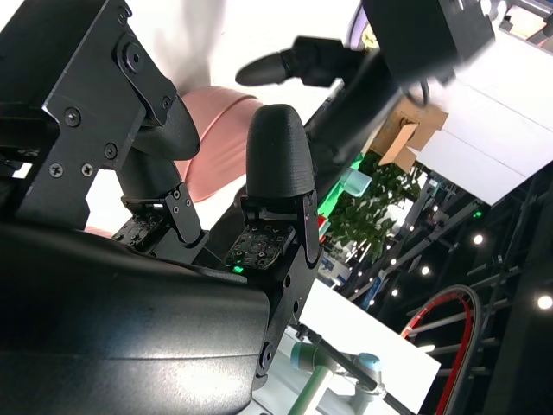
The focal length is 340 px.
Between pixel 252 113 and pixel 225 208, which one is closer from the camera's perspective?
pixel 252 113

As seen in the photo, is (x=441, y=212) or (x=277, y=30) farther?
(x=441, y=212)

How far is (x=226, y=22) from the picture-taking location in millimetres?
322

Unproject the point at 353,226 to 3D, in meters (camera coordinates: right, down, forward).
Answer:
(0.859, 0.197, 3.928)

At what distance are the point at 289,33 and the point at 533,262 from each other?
4018 millimetres

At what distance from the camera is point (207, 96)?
30.7 centimetres

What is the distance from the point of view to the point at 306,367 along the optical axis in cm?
136.4

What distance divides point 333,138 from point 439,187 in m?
4.915

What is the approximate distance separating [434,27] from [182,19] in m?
0.193

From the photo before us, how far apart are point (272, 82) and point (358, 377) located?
3.460ft

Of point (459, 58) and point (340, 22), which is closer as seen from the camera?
point (459, 58)

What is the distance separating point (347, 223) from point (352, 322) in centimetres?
191.2

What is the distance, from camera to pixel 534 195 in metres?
3.918

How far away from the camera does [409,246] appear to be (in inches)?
192.40

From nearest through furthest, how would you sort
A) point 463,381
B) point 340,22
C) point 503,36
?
point 340,22 < point 503,36 < point 463,381

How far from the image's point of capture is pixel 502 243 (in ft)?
13.713

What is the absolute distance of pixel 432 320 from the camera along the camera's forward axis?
184.51 inches

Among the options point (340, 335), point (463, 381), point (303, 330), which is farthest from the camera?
point (463, 381)

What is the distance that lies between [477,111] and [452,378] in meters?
3.052

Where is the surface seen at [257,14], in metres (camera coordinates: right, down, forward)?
(-0.024, -0.209, 0.362)

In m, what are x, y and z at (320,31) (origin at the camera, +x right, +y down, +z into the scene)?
(0.067, -0.292, 0.555)

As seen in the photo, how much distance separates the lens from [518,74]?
5.914 ft

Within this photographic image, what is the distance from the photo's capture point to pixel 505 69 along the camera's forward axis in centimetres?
182.3
